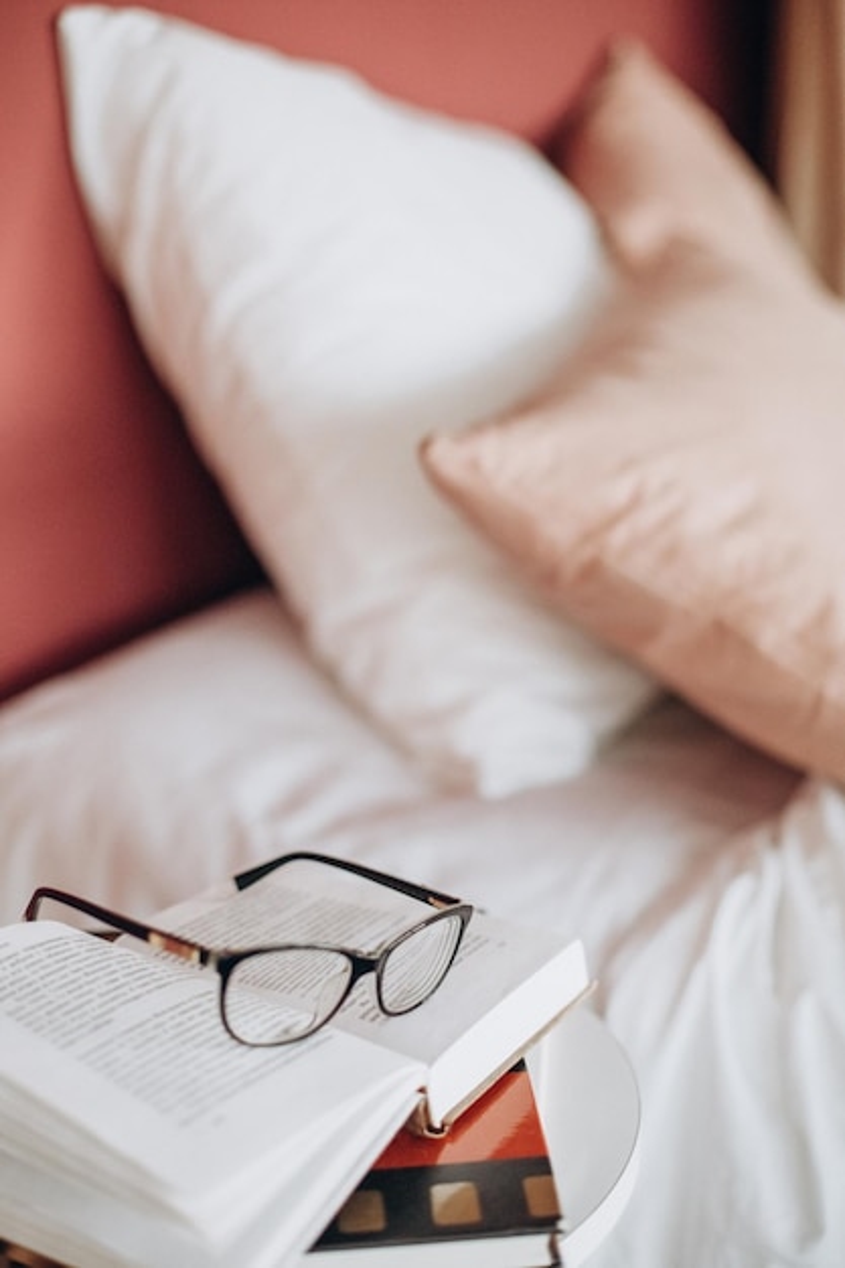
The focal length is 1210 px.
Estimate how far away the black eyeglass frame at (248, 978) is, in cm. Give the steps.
Edge pixels: (23, 918), (470, 907)
Real span ≈ 17.0 cm
Span in the image = √((470 − 23)² + (918 − 907)²) = 447 px
Distance from the camera = focal length × real span / span in the image = 1210 × 17.0 / 447 = 46.0 cm
